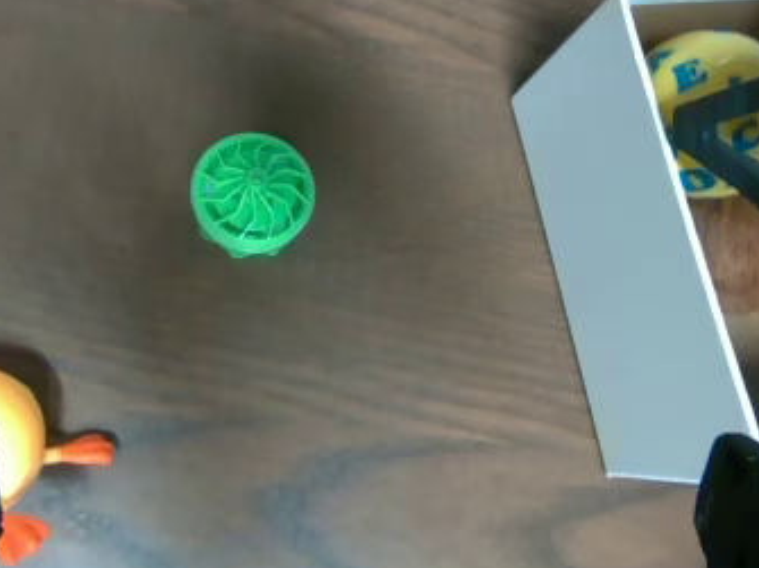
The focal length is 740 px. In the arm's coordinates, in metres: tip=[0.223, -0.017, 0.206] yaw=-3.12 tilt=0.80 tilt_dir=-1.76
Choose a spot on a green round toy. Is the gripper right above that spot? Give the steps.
Green round toy: pixel (250, 177)
Going straight down, the gripper lands at: (221, 459)
Error right in the picture ~ 0.004 m
Error up in the picture ~ 0.110 m
Picture right, in the arm's axes = (cos(yaw), sin(yaw)) = (cos(-3.12), sin(-3.12)) = (-1.000, -0.022)
Picture up, in the arm's axes = (-sin(yaw), cos(yaw)) = (0.022, -1.000)
Move = error right * picture right + error up * picture up = 0.004 * (-1.000, -0.022) + 0.110 * (0.022, -1.000) = (-0.002, -0.110) m
Target = tip + move = (0.223, -0.017) + (-0.002, -0.110) = (0.221, -0.127) m
Length of the move = sqrt((-0.002)**2 + (-0.110)**2) = 0.110 m
Lined up (within 0.02 m)? 0.110 >= 0.02, so no
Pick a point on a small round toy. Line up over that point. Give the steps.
Small round toy: pixel (703, 62)
Going straight down, the gripper lands at: (221, 459)
Error right in the picture ~ 0.175 m
Error up in the picture ~ 0.151 m
Picture right, in the arm's axes = (cos(yaw), sin(yaw)) = (cos(-3.12), sin(-3.12)) = (-1.000, -0.022)
Picture up, in the arm's axes = (-sin(yaw), cos(yaw)) = (0.022, -1.000)
Move = error right * picture right + error up * picture up = 0.175 * (-1.000, -0.022) + 0.151 * (0.022, -1.000) = (-0.172, -0.155) m
Target = tip + move = (0.223, -0.017) + (-0.172, -0.155) = (0.051, -0.172) m
Length of the move = sqrt((-0.172)**2 + (-0.155)**2) = 0.232 m
Already lined up (within 0.02 m)? 0.232 >= 0.02, so no
